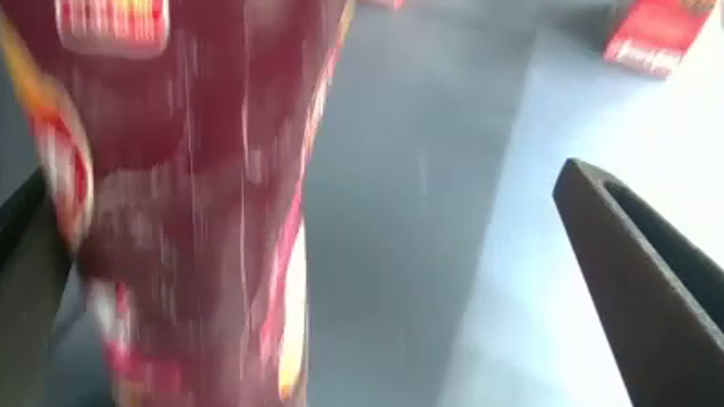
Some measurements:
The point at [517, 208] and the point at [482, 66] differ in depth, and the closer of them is the point at [517, 208].
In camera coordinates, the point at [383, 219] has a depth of 0.307 metres.
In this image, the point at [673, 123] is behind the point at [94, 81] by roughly 0.355 metres.
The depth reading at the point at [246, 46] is 0.072 metres.
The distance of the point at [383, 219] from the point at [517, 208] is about 0.077 metres.
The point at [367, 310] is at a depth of 0.263 metres.
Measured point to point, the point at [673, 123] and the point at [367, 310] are 0.278 metres apart.
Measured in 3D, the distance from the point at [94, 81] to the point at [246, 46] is 0.020 metres.
